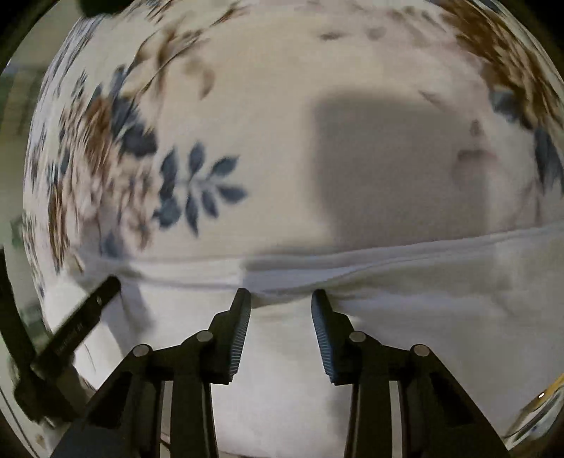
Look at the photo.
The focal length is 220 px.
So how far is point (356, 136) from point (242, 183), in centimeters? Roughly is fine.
6 centimeters
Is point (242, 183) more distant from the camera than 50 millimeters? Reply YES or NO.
YES
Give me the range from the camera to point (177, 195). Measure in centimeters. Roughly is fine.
11 centimeters
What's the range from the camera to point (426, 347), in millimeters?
63 millimeters
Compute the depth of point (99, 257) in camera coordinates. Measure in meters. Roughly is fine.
0.15 meters
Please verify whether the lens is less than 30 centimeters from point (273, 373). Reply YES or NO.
YES
